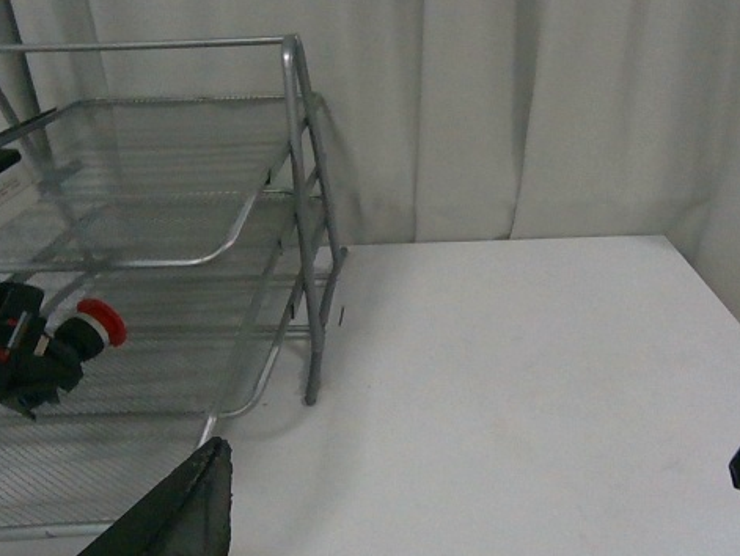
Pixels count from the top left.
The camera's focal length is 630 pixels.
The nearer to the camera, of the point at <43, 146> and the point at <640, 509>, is the point at <640, 509>.
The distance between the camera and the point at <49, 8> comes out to 61 cm.
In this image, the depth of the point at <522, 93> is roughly 65 cm.
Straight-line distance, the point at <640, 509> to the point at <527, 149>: 40 cm.
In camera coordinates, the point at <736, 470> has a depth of 10 cm.
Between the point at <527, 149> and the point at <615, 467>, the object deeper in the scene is the point at <527, 149>.
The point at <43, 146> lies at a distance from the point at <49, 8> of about 13 cm.
